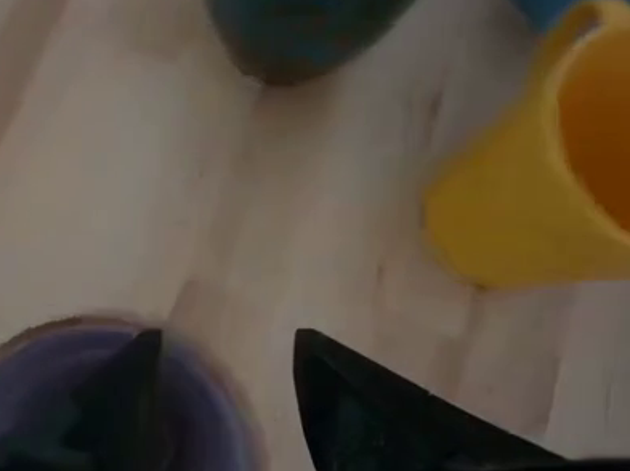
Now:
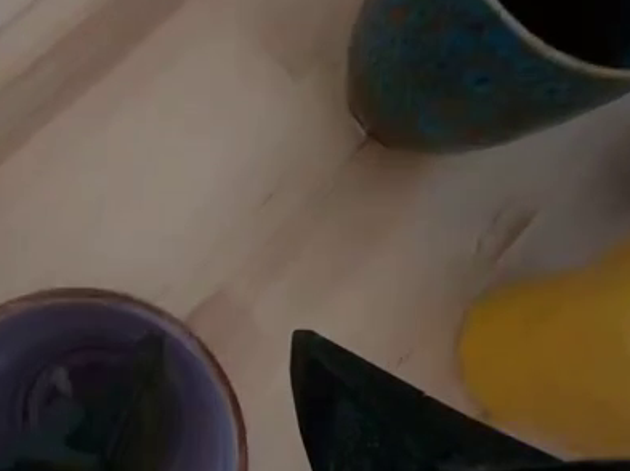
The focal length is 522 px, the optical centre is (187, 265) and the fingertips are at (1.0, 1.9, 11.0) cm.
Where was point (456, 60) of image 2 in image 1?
out of view
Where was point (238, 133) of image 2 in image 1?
[146, 131]
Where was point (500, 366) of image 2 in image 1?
[468, 236]
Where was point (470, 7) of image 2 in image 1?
out of view
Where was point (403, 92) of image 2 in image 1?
[274, 27]
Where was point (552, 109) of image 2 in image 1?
out of view
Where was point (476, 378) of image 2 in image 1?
[458, 255]
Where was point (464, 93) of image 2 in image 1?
[320, 6]
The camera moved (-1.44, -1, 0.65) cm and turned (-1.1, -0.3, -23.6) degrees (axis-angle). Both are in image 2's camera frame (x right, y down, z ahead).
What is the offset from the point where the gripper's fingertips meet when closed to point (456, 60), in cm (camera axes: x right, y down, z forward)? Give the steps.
Match in image 1: out of view, so can't triangulate
Estimated depth ≈ 17.6 cm
Right of the camera ≈ 9.2 cm
Down from the camera ≈ -7.0 cm
Offset = (right, down, depth) - fingertips = (9.2, -7.0, 17.6) - (1.0, 1.9, 11.0) = (8.2, -8.9, 6.6) cm
Would closing now pinch that exact spot? no
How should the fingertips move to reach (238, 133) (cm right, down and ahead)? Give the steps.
Match in image 1: (146, 131)
Lens distortion: small
Without the rotation = (146, 131) rotated by (1.1, 0.3, 23.6) degrees = (208, 116)
Disparity in x = 208 - 238 = -30 px
Pixels from centre = 208 - 187 = 21 px
Depth = (focal length · move right - pixels from centre · move ahead) / disparity = (522 · (-1.44) - 21 · 0.65) / (-30) = (-751.68 - 13.65) / (-30) = -765.33 / (-30) = 25.5 cm
Right of the camera = (x - centre x) · depth / focal length = (238 - 187) · 25.5 / 522 = 2.5 cm
Down from the camera = (y - centre y) · depth / focal length = (133 - 265) · 25.5 / 522 = -6.4 cm
Offset = (right, down, depth) - fingertips = (2.5, -6.4, 25.5) - (1.0, 1.9, 11.0) = (1.5, -8.3, 14.5) cm
Would closing now pinch that exact spot? no
